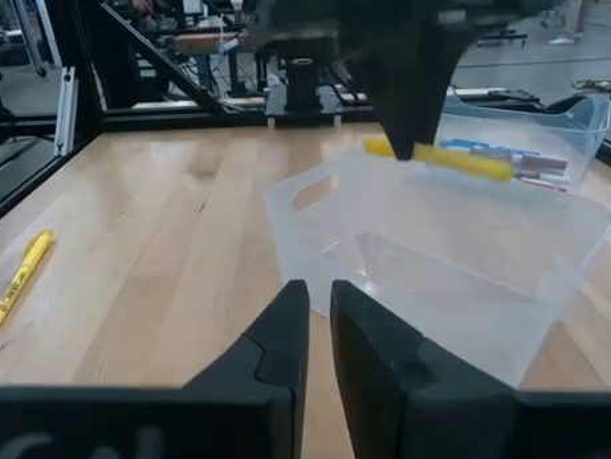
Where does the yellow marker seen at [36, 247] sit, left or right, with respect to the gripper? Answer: Left.
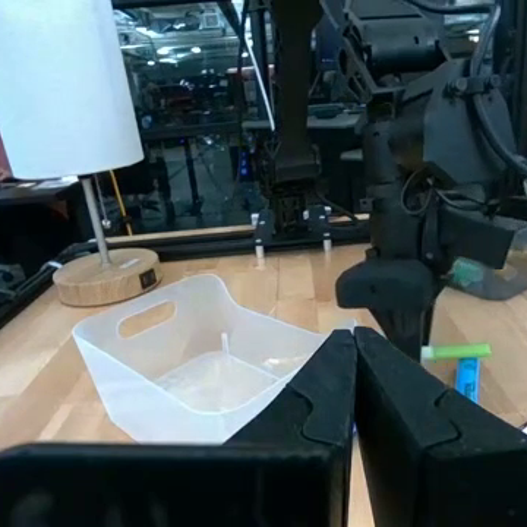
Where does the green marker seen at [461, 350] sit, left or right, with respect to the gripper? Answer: Right.
